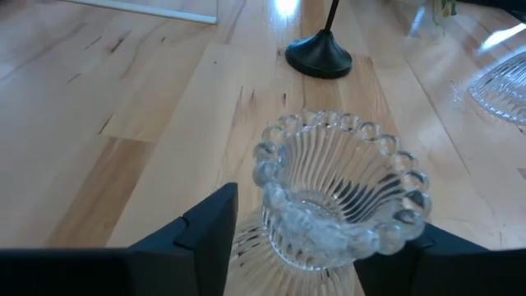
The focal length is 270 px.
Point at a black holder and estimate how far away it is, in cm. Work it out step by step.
Position in the image: (316, 57)
Edge pixels: (315, 33), (350, 68)
Span in pixels = √((350 - 315)² + (68 - 33)²) = 49 px
True span ≈ 5.0 cm
Depth = focal length · true span / span in pixels = 270 · 5.0 / 49 = 27.6 cm
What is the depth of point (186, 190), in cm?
15.8
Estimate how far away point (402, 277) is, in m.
0.064
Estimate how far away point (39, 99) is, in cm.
19.3
